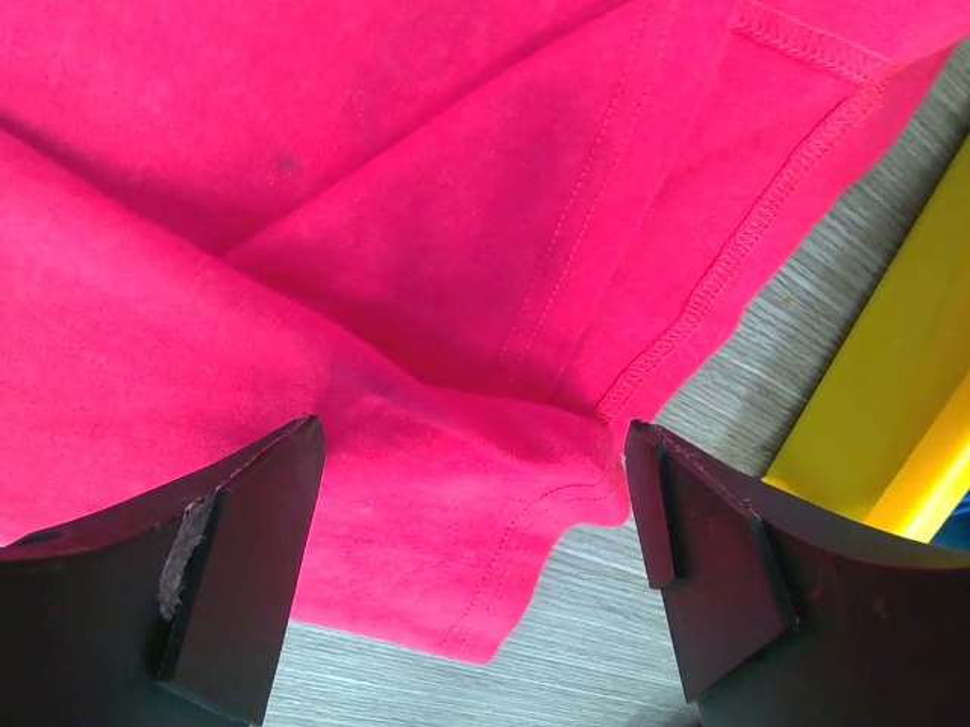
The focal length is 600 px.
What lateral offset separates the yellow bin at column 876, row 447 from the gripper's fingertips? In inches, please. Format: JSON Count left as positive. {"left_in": -4.8}
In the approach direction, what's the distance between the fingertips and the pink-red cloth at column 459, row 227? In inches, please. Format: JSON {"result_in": 1.6}
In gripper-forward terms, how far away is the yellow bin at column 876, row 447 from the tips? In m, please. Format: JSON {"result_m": 0.014}
